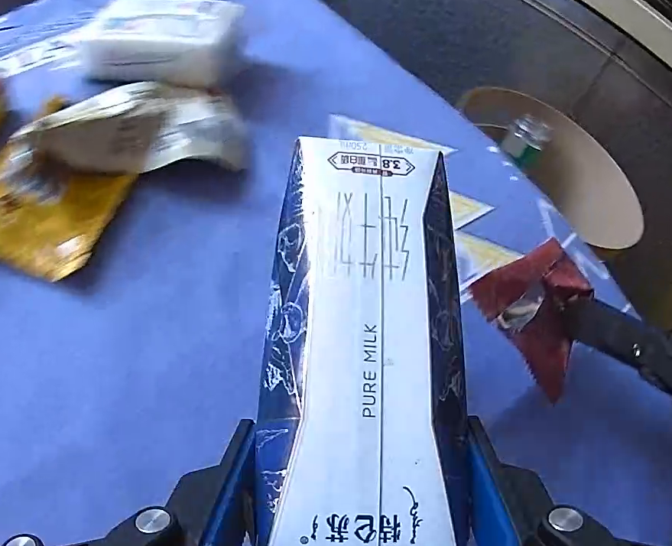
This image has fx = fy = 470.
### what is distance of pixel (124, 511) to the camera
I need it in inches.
5.4 inches.

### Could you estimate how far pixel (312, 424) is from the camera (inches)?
It's roughly 3.4 inches from the lens.

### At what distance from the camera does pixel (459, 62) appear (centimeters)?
Maybe 55.7 centimeters.

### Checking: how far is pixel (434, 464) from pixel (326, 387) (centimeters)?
roughly 2.6 centimeters

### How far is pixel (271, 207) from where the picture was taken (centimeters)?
The depth is 22.0 centimeters.

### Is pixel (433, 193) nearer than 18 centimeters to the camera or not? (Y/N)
Y

